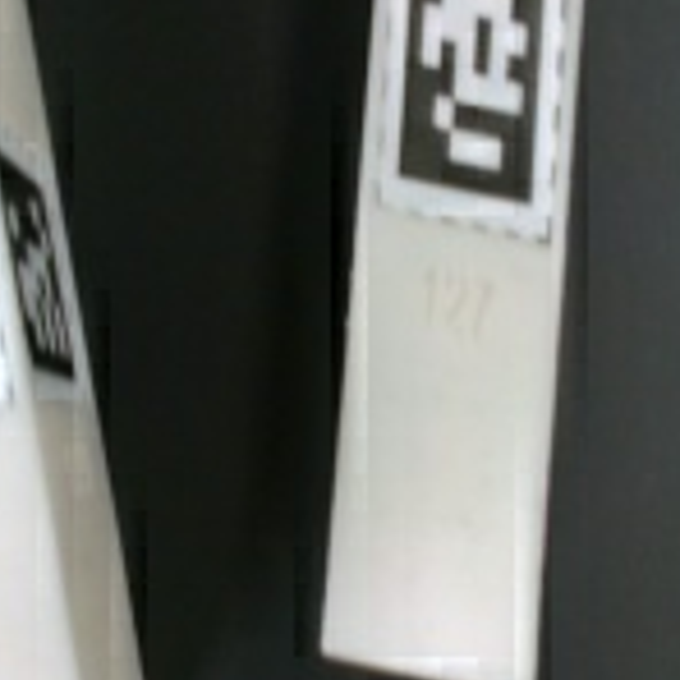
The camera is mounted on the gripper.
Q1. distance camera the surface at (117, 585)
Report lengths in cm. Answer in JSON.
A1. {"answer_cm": 12.4}

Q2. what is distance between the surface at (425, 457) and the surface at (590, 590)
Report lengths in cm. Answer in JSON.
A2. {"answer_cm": 4.8}

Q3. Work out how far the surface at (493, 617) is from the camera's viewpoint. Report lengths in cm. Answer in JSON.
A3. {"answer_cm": 10.1}

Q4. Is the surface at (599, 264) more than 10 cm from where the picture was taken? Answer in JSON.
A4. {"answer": true}

